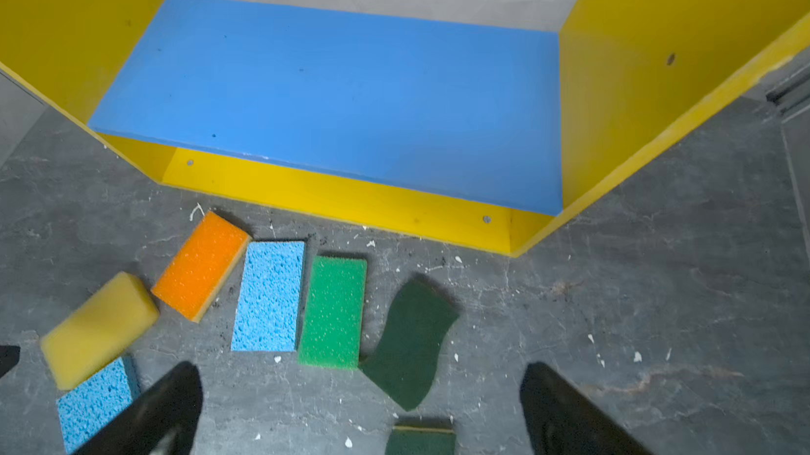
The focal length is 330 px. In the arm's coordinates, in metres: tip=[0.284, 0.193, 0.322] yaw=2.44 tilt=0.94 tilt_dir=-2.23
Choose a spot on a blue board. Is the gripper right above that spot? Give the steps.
Blue board: at (346, 97)
Spot straight below the gripper: (378, 369)
Error right in the image ≈ -0.025 m
Error up in the image ≈ 0.240 m
Image right, in the arm's axes = (cos(yaw), sin(yaw)) = (cos(2.44), sin(2.44)) = (-0.764, 0.645)
Image up, in the arm's axes = (-sin(yaw), cos(yaw)) = (-0.645, -0.764)
Move = error right · image right + error up · image up = -0.025 · (-0.764, 0.645) + 0.240 · (-0.645, -0.764) = (-0.136, -0.199) m
Target = tip + move = (0.284, 0.193) + (-0.136, -0.199) = (0.148, -0.006) m
Length of the move = √((-0.136)² + (-0.199)²) = 0.241 m
Lined up (within 0.02 m)? 0.241 ≥ 0.02, so no
